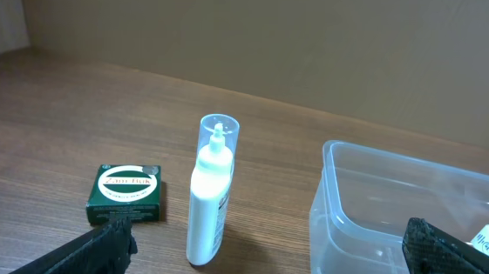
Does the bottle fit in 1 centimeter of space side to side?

no

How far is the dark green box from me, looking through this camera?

about 27.5 centimeters

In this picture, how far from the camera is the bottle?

about 21.2 centimeters

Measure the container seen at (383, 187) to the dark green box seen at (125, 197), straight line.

about 27.8 centimeters

